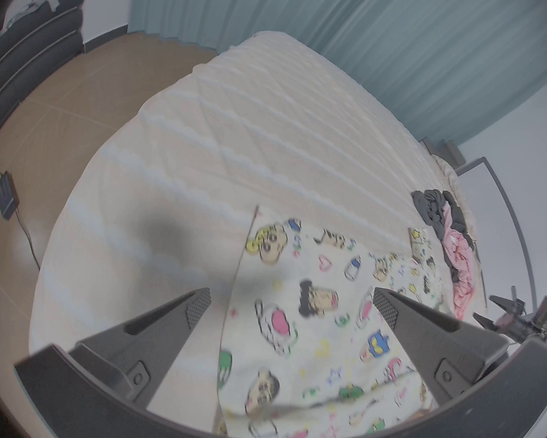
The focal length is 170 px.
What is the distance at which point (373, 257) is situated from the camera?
252 millimetres

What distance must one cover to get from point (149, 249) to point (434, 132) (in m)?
2.18

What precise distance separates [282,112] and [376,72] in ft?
4.12

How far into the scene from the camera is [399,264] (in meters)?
0.28

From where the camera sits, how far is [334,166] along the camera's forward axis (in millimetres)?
311

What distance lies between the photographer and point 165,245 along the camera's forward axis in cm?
15.5

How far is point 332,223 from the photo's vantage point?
25.4 cm

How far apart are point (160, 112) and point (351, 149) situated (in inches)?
15.47

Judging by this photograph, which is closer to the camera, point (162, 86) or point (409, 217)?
point (409, 217)

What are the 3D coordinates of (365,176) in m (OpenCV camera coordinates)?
(0.208, -0.095, 0.351)

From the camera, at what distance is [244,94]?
11.11 inches

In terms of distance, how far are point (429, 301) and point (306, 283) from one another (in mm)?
367

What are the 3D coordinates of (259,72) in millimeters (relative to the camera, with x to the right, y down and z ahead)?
(-42, -354, 339)

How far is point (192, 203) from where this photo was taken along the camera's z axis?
18.1cm

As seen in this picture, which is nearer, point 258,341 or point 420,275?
point 258,341

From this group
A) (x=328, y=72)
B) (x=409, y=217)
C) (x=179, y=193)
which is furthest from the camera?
(x=328, y=72)

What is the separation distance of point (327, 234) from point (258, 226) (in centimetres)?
10.1

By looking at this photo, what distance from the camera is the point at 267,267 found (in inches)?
7.34

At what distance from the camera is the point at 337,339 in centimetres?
18.1

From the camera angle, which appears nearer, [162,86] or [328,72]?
[328,72]

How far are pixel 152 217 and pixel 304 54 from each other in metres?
0.87

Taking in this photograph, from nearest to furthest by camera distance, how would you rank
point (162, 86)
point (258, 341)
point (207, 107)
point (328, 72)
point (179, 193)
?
point (258, 341) < point (179, 193) < point (207, 107) < point (328, 72) < point (162, 86)

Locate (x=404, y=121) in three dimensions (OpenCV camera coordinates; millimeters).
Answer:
(1176, -879, 1163)
